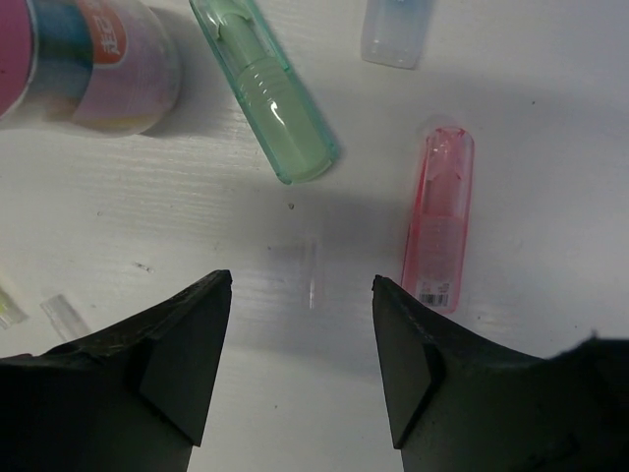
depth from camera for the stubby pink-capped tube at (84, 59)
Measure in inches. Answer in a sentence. From where the picture was taken, the stubby pink-capped tube at (84, 59) is about 3.6 inches away.
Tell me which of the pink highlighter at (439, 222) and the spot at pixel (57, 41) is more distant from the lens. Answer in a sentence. Depth comparison of the pink highlighter at (439, 222) and the spot at pixel (57, 41): the farther is the pink highlighter at (439, 222).
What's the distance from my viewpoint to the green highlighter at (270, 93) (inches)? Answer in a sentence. By my estimate, the green highlighter at (270, 93) is 5.9 inches from the camera.
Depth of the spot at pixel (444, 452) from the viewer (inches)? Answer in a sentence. In this image, the depth of the spot at pixel (444, 452) is roughly 2.8 inches.
